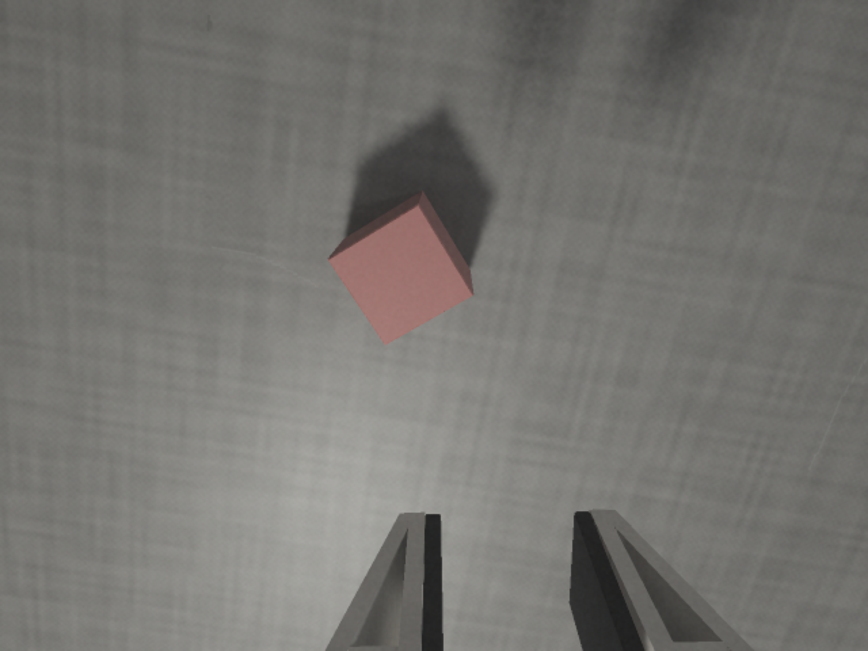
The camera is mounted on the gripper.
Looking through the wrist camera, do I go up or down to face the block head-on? up
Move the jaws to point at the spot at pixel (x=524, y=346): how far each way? right: 0.014 m, up: 0.005 m
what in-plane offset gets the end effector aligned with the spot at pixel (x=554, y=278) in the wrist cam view right: 0.022 m, up: 0.025 m
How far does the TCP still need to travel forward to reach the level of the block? ~0.061 m
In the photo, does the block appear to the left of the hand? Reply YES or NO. YES
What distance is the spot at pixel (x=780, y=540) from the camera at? ~0.200 m
